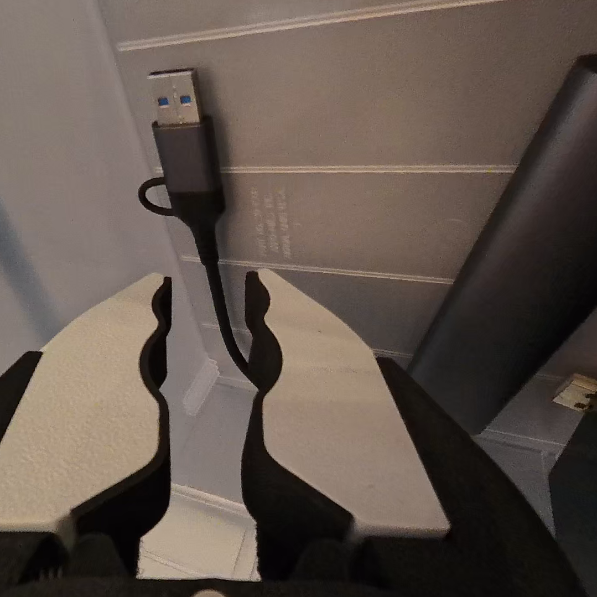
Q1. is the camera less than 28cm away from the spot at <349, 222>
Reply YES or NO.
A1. YES

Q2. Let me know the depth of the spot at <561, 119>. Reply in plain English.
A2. From the viewpoint of this photo, the spot at <561, 119> is 9.4cm away.

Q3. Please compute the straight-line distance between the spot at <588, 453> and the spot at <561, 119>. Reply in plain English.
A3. Measured point to point, the spot at <588, 453> and the spot at <561, 119> are 9.7cm apart.

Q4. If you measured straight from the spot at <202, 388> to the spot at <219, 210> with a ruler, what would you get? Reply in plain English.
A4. Straight-line distance, the spot at <202, 388> to the spot at <219, 210>: 8.9cm.

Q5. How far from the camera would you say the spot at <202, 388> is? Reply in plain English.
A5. Relative to the camera, the spot at <202, 388> sits at a depth of 18.7cm.

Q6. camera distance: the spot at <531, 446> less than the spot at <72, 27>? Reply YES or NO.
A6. NO

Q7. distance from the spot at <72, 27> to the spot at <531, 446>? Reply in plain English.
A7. A string stretched from the spot at <72, 27> to the spot at <531, 446> would measure 19.8cm.

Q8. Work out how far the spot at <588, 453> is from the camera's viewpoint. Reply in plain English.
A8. The distance between the lens and the spot at <588, 453> is 14.4cm.

